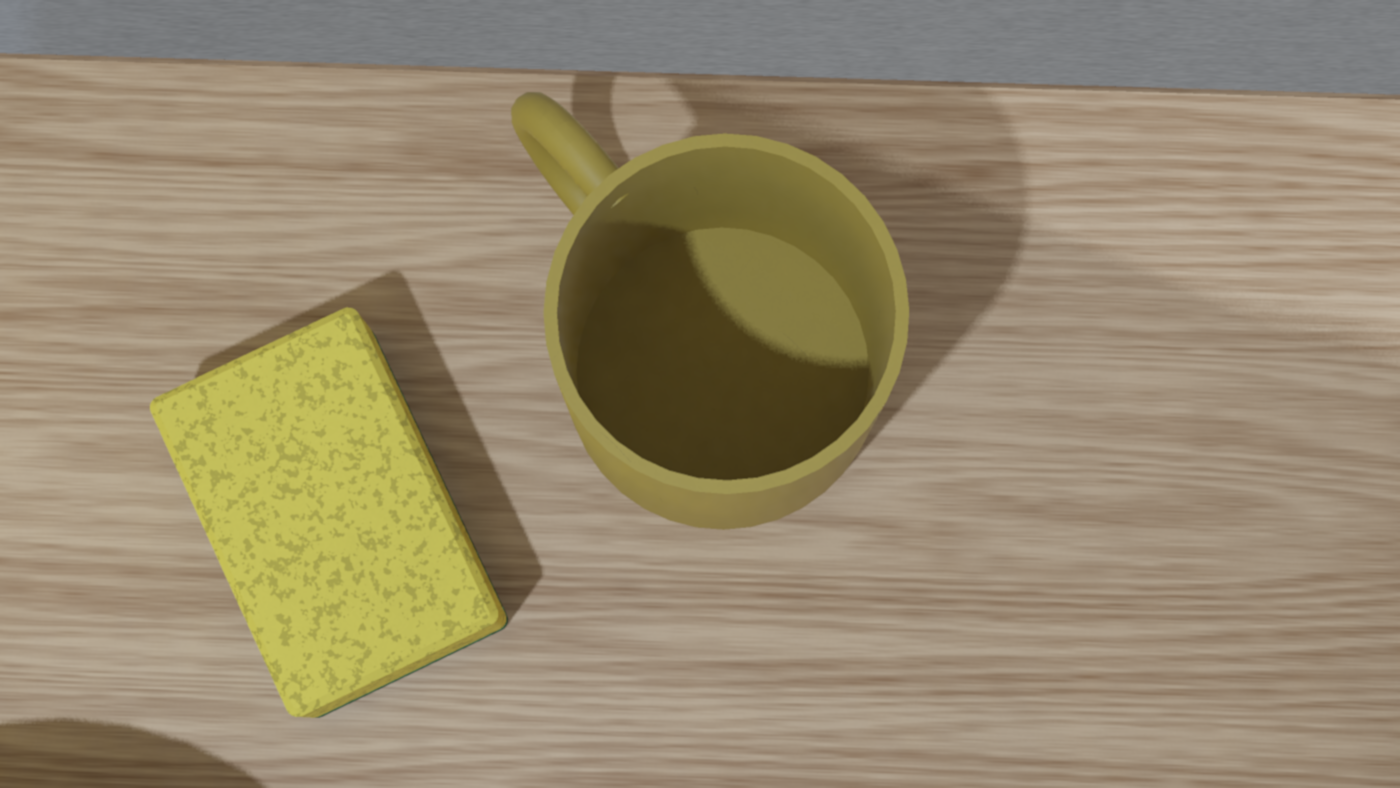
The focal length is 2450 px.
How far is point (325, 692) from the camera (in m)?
0.59
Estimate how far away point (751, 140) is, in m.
0.56
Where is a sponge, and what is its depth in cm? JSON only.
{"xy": [328, 515], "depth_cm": 60.1}
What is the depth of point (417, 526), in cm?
60.0
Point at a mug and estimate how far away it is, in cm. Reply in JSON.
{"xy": [716, 317], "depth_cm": 63.9}
